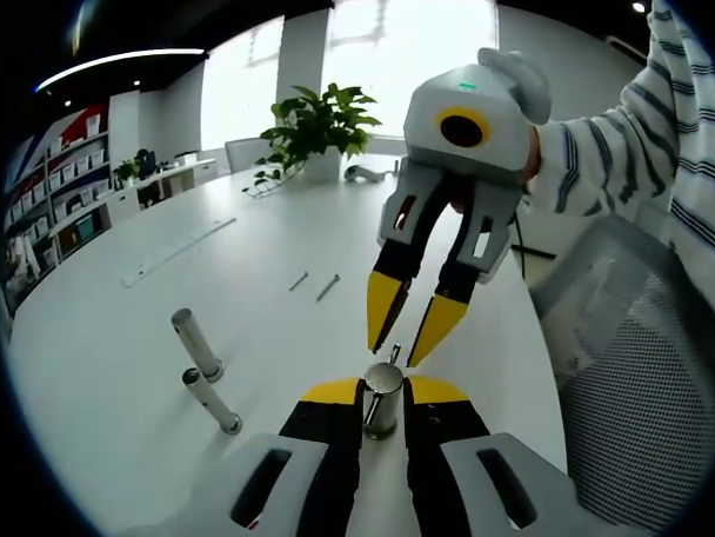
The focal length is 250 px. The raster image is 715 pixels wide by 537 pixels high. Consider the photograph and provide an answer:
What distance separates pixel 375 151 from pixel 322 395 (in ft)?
8.319

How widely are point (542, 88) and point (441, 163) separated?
8.1 cm

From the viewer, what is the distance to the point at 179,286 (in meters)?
0.283

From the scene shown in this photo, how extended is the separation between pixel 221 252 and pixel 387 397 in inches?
14.23

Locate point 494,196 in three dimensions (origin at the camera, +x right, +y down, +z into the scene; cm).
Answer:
(8.4, -4.5, 13.3)

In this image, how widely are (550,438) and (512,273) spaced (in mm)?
258

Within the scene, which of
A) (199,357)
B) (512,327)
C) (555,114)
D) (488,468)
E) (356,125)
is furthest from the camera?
(555,114)

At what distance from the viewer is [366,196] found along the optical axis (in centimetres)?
66.2

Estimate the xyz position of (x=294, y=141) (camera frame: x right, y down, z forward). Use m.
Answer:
(-0.213, -0.411, 0.725)

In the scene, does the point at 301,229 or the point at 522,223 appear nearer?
the point at 301,229

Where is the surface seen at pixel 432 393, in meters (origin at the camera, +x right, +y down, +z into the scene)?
(0.029, 0.050, 0.087)

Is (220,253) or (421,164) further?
(220,253)

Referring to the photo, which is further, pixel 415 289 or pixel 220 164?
pixel 220 164

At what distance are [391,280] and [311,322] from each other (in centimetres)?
12.5

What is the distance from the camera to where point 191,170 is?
92.98 inches

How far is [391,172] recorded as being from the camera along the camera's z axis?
101.9 cm

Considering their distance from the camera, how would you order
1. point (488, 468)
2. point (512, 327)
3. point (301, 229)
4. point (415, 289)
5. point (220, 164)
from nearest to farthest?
point (488, 468)
point (512, 327)
point (415, 289)
point (301, 229)
point (220, 164)

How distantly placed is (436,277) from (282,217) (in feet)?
1.137

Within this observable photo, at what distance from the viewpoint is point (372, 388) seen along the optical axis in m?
0.113

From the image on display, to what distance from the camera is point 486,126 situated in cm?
9.5

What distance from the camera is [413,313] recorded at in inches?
9.94

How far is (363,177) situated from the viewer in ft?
2.762

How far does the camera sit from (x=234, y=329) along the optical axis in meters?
0.226
